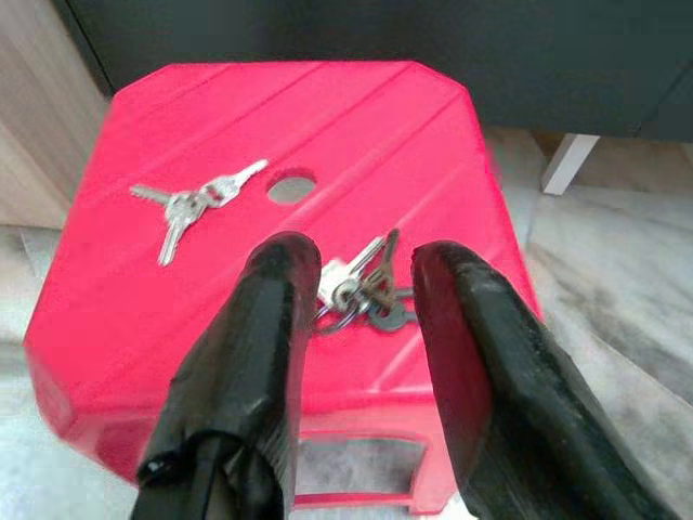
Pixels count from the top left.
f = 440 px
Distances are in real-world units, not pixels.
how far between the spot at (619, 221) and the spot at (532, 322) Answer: 86.7 cm
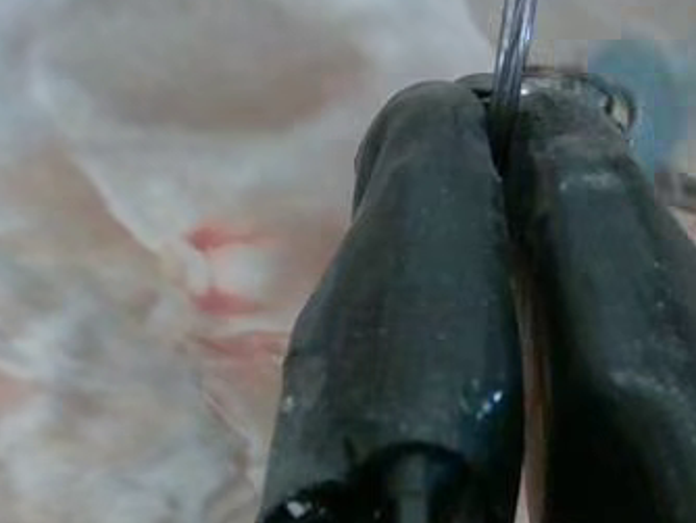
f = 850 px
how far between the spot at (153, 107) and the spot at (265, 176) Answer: 3.1 cm
